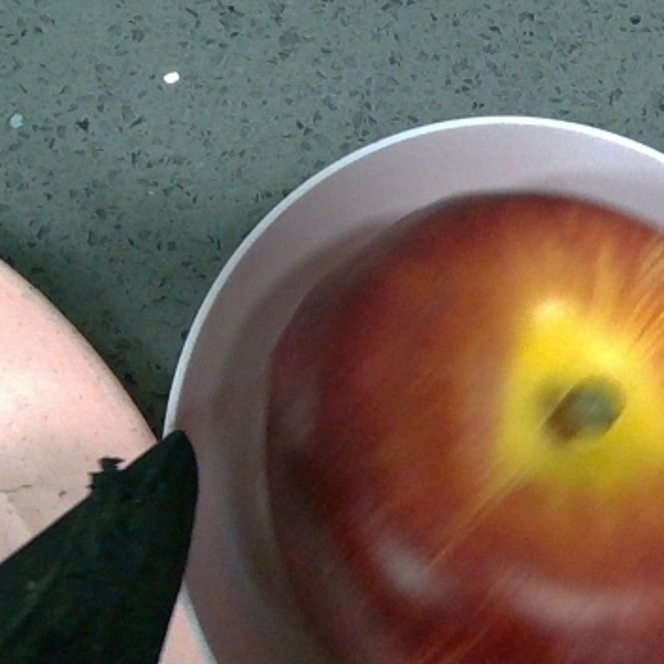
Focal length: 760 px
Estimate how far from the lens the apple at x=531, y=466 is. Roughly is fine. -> 0.09 m from the camera.
